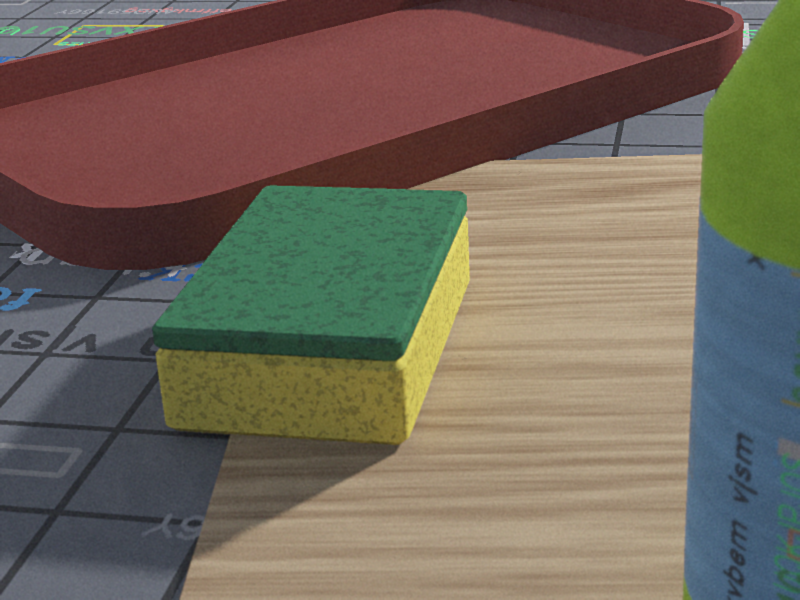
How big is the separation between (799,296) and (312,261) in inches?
6.78

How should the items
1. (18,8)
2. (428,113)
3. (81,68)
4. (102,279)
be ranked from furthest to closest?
(18,8), (81,68), (428,113), (102,279)

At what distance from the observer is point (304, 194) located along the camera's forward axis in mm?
395

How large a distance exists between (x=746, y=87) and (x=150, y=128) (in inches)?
14.59

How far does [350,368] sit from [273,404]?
2.2 cm

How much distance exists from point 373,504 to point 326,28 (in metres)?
0.403

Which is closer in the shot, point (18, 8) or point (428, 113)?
point (428, 113)

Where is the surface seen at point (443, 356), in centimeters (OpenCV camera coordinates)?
(1.1, 1.5, 36.4)

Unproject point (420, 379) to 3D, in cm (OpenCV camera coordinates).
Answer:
(0.5, 1.9, 33.5)

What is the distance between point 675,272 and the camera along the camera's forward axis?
40.3 centimetres

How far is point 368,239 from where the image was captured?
36.3 centimetres

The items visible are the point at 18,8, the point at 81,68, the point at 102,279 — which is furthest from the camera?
the point at 18,8

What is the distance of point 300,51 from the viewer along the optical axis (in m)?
0.632

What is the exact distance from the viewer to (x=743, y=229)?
0.672 ft

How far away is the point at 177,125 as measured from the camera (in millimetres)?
545

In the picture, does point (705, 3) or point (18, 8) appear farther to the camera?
point (18, 8)

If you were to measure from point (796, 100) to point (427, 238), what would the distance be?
0.174 m

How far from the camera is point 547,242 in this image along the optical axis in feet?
1.401

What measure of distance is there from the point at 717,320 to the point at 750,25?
460 millimetres

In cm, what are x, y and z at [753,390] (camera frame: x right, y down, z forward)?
(5.4, 1.4, 21.2)

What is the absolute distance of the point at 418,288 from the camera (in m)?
0.335

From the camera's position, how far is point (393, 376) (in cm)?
31.5

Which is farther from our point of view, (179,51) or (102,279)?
(179,51)
